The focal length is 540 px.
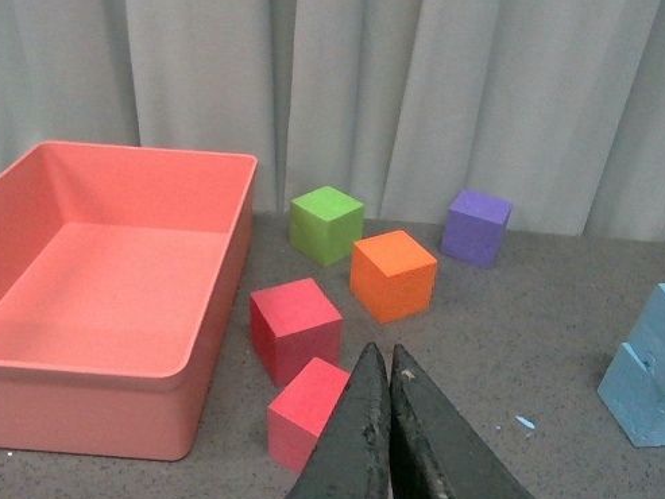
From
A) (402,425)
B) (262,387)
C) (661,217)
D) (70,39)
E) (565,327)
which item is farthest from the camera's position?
(661,217)

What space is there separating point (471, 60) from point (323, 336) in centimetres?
34.3

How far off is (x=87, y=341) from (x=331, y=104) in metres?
0.356

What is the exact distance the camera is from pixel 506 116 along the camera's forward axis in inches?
24.71

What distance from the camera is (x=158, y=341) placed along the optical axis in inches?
19.17

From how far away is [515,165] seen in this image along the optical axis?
65.6 centimetres

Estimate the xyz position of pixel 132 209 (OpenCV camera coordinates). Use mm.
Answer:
(-237, -47, 636)

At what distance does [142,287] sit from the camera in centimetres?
55.3

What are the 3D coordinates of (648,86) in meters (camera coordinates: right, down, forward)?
(0.357, -0.184, 0.614)

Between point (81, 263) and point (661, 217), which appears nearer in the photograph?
point (81, 263)

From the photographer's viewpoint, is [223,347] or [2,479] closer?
[2,479]

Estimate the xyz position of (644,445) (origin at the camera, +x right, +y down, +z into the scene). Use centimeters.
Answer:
(24.9, 15.7, 42.4)

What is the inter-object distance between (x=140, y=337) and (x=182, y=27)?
33.9 centimetres

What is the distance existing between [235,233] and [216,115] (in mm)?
219

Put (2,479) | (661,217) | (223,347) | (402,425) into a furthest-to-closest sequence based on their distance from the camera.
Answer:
1. (661,217)
2. (223,347)
3. (2,479)
4. (402,425)

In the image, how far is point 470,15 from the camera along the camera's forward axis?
554 mm

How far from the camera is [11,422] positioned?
35.9cm

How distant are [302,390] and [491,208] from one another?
0.344m

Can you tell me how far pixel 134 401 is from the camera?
1.104 feet

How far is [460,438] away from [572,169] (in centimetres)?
64.6

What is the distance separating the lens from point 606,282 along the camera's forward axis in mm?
626

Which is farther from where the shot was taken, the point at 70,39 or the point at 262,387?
the point at 70,39

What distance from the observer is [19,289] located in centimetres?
53.7
